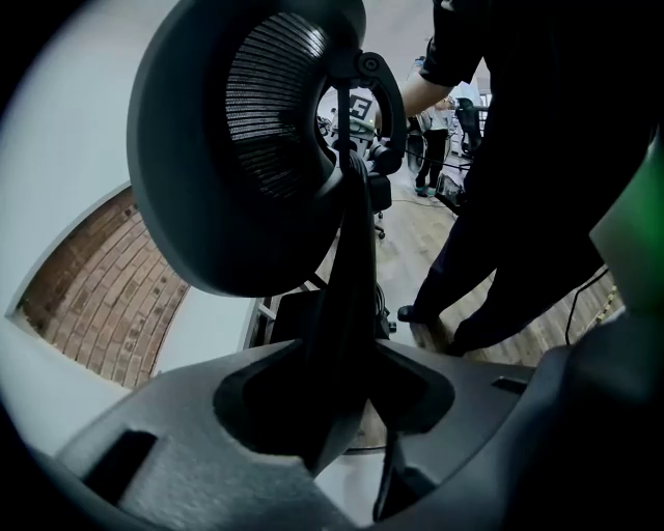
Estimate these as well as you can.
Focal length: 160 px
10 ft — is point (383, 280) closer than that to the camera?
Yep.
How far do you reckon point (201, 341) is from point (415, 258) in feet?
Roughly 4.9 ft.
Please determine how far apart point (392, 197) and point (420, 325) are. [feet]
Close to 5.6 ft.
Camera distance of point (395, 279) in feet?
Around 3.9 ft.
